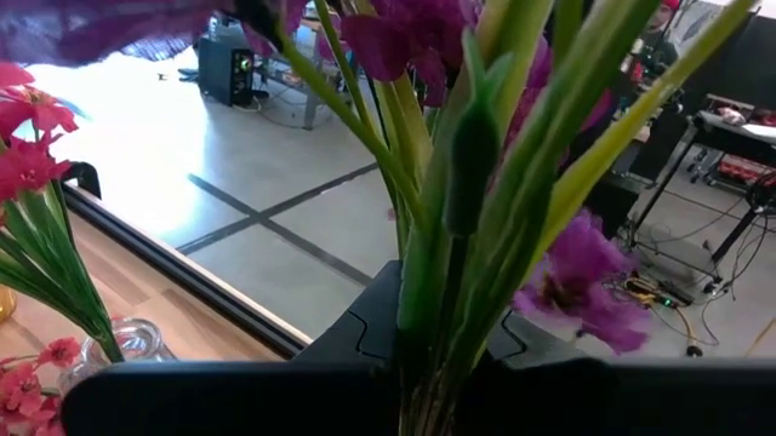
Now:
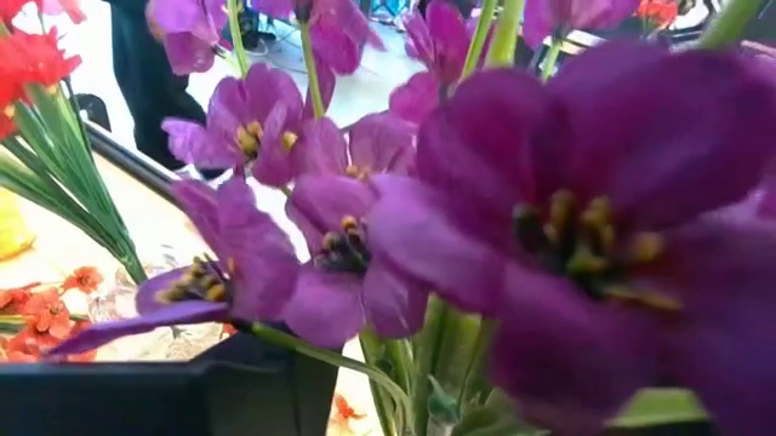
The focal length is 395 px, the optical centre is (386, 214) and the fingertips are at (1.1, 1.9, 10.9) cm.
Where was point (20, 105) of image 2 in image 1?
[10, 203]
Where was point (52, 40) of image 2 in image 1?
[44, 147]
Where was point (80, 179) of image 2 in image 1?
[60, 263]
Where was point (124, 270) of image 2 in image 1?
[98, 347]
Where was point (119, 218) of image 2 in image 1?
[96, 297]
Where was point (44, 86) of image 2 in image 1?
[33, 189]
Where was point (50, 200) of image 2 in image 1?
[28, 284]
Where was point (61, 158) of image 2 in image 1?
[43, 244]
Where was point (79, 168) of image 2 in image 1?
[59, 253]
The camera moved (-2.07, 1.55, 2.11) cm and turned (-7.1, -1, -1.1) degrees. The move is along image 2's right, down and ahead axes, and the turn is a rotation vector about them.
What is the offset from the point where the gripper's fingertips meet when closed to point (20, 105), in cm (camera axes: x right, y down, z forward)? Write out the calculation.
Same point in image 1: (10, 203)
Lens distortion: small
Without the rotation = (10, 203) rotated by (7.1, 1, 1.1) degrees = (19, 147)
Disparity in y = 147 − 105 = 42 px
Pixels from centre = 147 − 214 = -67 px
Depth = (focal length × move down − pixels from centre × move ahead) ÷ disparity = (395 × 1.55 − (-67) × 2.11) ÷ 42 = (612.25 − (-141.37)) ÷ 42 = 753.62 ÷ 42 = 17.9 cm
Right of the camera ≈ -16.8 cm
Down from the camera ≈ -5.0 cm
From the fingertips = (right, down, depth) − fingertips = (-16.8, -5.0, 17.9) − (1.1, 1.9, 10.9) = (-17.9, -6.9, 7.0) cm
Is that point where the fingertips would close? no
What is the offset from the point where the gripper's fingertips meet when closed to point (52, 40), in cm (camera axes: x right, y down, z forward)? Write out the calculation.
Same point in image 1: (44, 147)
Lens distortion: small
Without the rotation = (44, 147) rotated by (7.1, 1, 1.1) degrees = (48, 90)
Disparity in y = 90 − 40 = 50 px
Pixels from centre = 90 − 214 = -124 px
Depth = (focal length × move down − pixels from centre × move ahead) ÷ disparity = (395 × 1.55 − (-124) × 2.11) ÷ 50 = (612.25 − (-261.64)) ÷ 50 = 873.89 ÷ 50 = 17.5 cm
Right of the camera ≈ -15.0 cm
Down from the camera ≈ -7.8 cm
From the fingertips = (right, down, depth) − fingertips = (-15.0, -7.8, 17.5) − (1.1, 1.9, 10.9) = (-16.1, -9.7, 6.6) cm
Is that point where the fingertips would close? no
